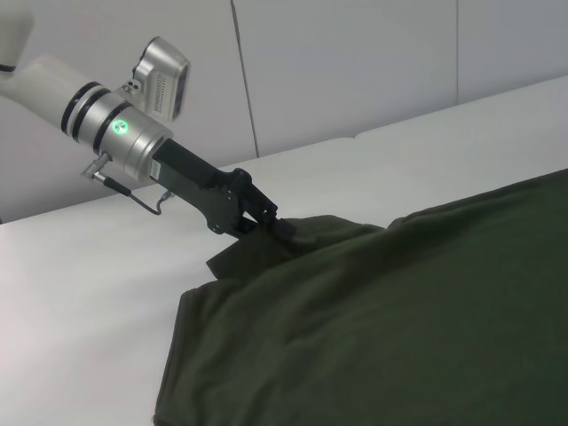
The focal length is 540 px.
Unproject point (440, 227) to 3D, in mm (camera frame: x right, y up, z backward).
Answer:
(153, -12, -545)

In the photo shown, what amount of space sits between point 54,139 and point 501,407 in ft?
2.309

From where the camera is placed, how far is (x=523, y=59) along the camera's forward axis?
3.288ft

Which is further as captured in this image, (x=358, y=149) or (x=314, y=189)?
(x=358, y=149)

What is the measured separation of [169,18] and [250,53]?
0.430 ft

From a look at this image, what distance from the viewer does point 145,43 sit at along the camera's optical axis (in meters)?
0.792

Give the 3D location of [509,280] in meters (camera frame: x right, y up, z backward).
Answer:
(0.182, -0.054, -0.448)

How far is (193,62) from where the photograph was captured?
2.704 ft

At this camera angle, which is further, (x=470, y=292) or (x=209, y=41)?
(x=209, y=41)

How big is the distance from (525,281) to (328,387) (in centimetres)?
19.4

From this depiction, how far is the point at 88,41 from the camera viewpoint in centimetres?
76.4

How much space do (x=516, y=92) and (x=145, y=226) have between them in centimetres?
70.7

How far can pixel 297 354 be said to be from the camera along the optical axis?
1.318 feet

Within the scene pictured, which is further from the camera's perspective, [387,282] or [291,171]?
[291,171]

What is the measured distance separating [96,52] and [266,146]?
297 mm

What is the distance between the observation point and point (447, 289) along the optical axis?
0.446 metres

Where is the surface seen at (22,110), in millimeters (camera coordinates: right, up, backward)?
(-376, 148, -767)

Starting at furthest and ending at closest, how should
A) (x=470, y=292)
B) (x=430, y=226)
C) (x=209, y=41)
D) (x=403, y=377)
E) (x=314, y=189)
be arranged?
(x=209, y=41) → (x=314, y=189) → (x=430, y=226) → (x=470, y=292) → (x=403, y=377)

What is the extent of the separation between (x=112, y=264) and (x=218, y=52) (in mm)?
392

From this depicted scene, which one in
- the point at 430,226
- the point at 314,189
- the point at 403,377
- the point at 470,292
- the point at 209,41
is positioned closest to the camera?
the point at 403,377

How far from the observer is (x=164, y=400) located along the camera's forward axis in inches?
14.99

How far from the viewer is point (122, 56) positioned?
0.787 metres

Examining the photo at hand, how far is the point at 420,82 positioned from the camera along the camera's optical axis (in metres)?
0.956
